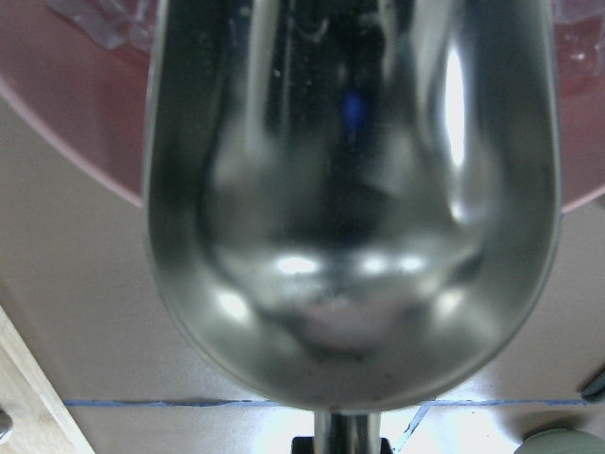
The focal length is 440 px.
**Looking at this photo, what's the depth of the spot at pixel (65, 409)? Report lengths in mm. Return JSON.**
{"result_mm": 386}

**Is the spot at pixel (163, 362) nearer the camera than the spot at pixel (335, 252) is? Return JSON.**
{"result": false}

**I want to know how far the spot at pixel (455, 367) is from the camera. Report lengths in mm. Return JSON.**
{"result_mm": 95}

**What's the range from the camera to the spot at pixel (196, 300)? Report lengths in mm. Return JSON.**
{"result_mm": 94}

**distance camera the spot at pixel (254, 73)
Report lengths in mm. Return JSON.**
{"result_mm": 89}

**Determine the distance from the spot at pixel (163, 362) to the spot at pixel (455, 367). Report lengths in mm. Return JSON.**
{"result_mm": 305}

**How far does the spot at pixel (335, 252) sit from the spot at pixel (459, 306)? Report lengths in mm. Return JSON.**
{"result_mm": 30}

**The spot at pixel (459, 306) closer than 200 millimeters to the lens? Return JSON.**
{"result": true}

